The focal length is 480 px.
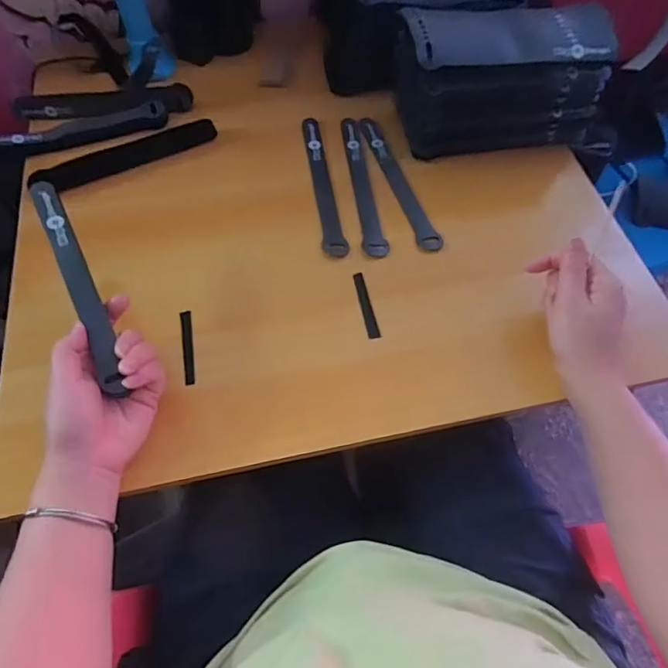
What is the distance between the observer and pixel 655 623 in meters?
0.311

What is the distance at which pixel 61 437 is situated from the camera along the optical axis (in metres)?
0.335

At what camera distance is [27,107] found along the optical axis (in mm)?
596

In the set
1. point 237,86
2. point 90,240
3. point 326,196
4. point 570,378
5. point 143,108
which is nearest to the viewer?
point 570,378

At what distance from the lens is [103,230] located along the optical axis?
48.3cm

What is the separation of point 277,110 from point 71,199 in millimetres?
269

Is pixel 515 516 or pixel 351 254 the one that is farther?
pixel 351 254

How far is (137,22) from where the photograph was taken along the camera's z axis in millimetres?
638

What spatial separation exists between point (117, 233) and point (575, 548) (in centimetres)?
51.4

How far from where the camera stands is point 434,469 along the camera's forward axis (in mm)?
449

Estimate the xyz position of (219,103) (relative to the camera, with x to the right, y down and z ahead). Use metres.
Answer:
(-0.148, -0.297, 0.623)

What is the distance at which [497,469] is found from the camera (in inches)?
16.85

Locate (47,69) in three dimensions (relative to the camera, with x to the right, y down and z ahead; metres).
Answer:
(-0.388, -0.357, 0.656)

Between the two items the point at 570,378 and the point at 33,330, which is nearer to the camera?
the point at 570,378

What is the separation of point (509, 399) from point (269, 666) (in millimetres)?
287

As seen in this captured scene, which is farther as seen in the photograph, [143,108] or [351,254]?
[143,108]

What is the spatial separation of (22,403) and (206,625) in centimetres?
24.1

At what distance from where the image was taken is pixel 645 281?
0.475 meters

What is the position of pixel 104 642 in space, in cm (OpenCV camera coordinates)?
(-13.8, 18.6, 29.3)

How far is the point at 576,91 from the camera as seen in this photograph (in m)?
0.542

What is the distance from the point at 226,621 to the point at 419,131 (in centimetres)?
51.3

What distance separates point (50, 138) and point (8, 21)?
0.281 meters

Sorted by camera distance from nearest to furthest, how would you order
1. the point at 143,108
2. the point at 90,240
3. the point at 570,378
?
the point at 570,378 → the point at 90,240 → the point at 143,108
